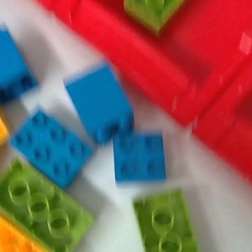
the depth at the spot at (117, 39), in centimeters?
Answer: 21.4
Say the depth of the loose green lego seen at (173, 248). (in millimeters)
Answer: 201
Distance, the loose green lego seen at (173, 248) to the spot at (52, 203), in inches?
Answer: 3.0
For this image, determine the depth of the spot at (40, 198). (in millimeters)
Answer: 211
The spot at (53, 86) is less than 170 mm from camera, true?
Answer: No
